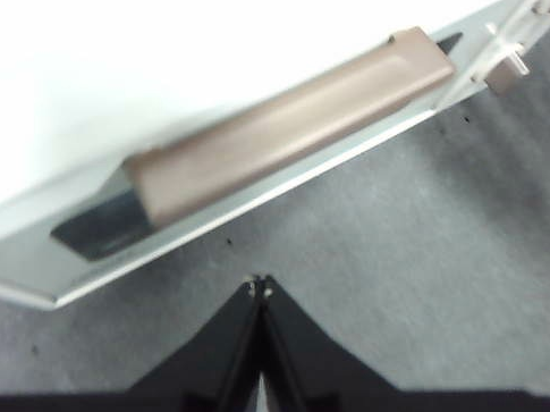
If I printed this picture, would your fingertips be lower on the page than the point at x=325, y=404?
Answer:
no
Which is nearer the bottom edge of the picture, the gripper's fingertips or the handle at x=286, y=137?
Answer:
the gripper's fingertips
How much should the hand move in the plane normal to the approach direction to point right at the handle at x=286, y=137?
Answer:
right by 0.9 centimeters, then up by 2.1 centimeters
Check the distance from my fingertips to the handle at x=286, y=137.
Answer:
8.6 centimeters
